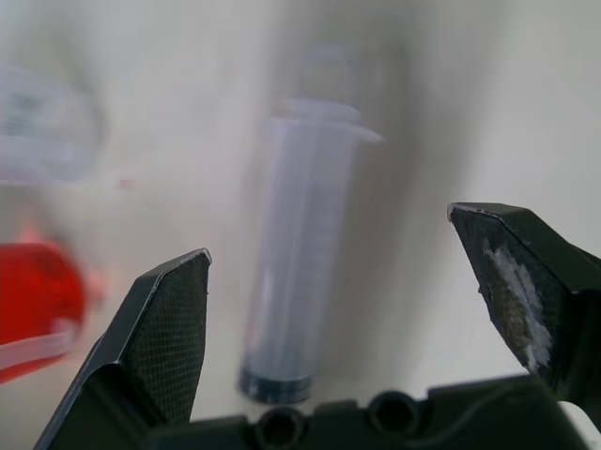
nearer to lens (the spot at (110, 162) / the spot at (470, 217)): the spot at (470, 217)
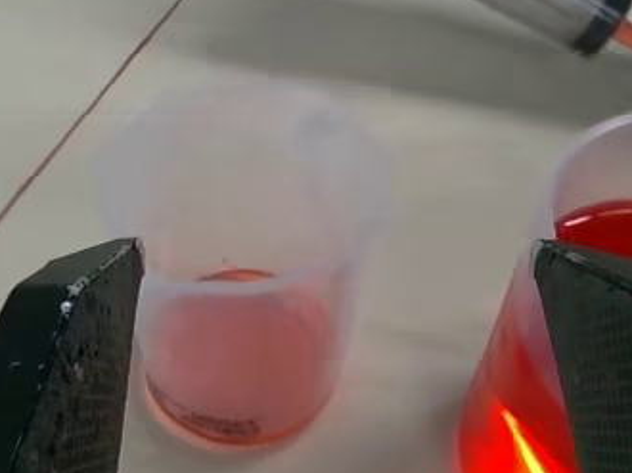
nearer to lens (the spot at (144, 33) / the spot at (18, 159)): the spot at (18, 159)
